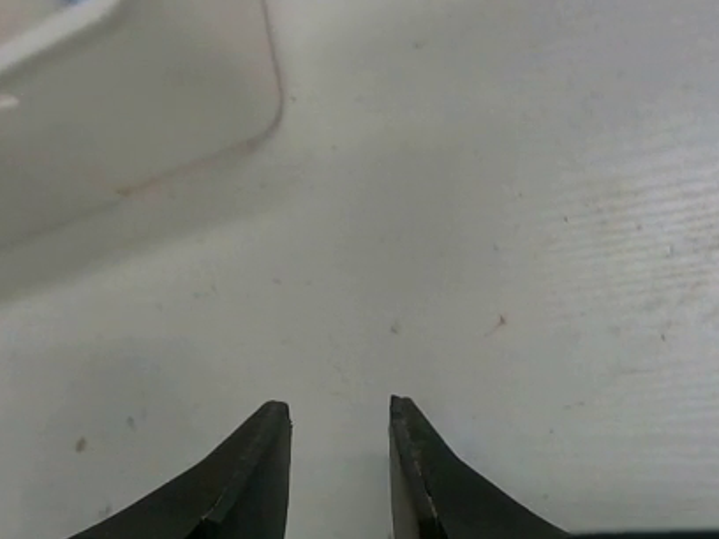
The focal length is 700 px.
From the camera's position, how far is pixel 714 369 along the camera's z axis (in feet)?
0.590

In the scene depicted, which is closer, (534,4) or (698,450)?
(698,450)

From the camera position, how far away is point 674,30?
0.198 meters

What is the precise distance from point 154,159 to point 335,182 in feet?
0.202

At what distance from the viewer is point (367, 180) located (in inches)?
8.89

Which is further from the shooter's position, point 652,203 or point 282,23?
point 282,23

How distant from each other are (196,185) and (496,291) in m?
0.114

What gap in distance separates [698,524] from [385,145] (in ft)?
0.465

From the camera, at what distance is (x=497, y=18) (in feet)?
0.716

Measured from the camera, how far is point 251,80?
0.708ft

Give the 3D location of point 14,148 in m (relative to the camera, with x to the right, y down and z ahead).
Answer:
(-0.098, -0.034, 0.200)

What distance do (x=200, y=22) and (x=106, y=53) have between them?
1.05 inches

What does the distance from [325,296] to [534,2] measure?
11.0 cm

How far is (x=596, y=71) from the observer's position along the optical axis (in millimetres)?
205

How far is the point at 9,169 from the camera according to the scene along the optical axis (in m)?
0.214

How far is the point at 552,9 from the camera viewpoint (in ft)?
0.697

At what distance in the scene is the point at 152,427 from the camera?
0.242 metres

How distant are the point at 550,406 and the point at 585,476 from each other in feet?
0.070

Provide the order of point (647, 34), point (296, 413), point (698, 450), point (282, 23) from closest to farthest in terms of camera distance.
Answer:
1. point (698, 450)
2. point (647, 34)
3. point (296, 413)
4. point (282, 23)

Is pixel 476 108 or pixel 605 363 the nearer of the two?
pixel 605 363

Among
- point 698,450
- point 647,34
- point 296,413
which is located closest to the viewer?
point 698,450

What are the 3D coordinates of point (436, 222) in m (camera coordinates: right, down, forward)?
(0.023, -0.014, 0.215)

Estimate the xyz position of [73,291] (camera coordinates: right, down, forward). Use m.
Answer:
(-0.109, 0.009, 0.265)
